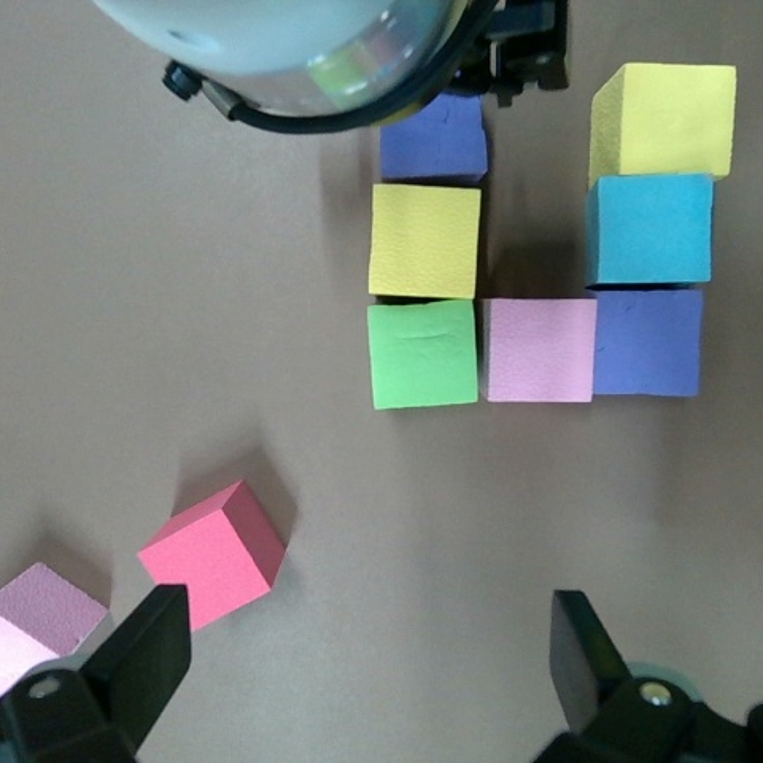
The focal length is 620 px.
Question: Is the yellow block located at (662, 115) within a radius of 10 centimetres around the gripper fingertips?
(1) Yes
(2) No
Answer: (2) No

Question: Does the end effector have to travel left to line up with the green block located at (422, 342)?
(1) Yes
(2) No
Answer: (2) No

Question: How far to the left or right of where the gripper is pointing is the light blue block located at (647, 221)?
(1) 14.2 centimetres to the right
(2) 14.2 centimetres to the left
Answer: (1) 14.2 centimetres to the right

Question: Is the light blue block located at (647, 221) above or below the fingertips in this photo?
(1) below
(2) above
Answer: (2) above

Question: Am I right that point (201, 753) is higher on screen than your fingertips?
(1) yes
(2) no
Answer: (2) no

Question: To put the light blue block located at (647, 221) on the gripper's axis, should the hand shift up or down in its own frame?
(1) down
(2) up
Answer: (2) up

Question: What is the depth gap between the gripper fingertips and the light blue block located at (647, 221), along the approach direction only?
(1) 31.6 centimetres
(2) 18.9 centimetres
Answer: (2) 18.9 centimetres

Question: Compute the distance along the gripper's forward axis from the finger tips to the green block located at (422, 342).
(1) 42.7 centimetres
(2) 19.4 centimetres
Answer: (2) 19.4 centimetres

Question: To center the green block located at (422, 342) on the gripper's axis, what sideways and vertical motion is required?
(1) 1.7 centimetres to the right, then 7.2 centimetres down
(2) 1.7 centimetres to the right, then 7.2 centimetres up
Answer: (2) 1.7 centimetres to the right, then 7.2 centimetres up

